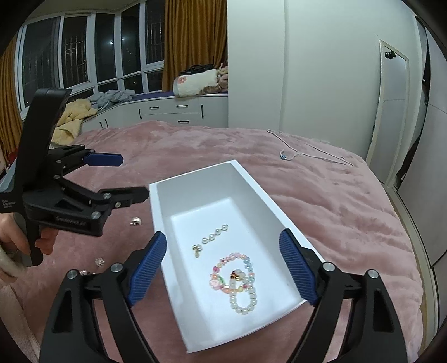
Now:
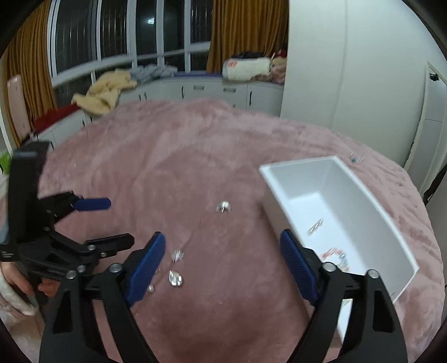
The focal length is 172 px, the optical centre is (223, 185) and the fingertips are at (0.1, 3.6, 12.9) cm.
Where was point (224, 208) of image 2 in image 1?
[136, 222]
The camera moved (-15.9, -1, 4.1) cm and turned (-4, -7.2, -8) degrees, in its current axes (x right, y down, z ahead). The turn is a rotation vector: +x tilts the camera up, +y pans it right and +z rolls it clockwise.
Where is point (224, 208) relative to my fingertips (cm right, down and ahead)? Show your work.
Match in image 1: (136, 222)
Lens distortion: too large to triangulate
Depth by eye ≈ 32.9 cm
Right of the camera = (x - centre x) × depth / focal length = (224 - 223) × 32.9 / 172 = 0.2 cm
Down from the camera = (y - centre y) × depth / focal length = (208 - 185) × 32.9 / 172 = 4.4 cm
From the fingertips = (right, down, depth) - fingertips = (0.2, 4.4, 32.9) - (0.1, 3.6, 12.9) = (0.1, 0.8, 20.0) cm
Between the fingers? no
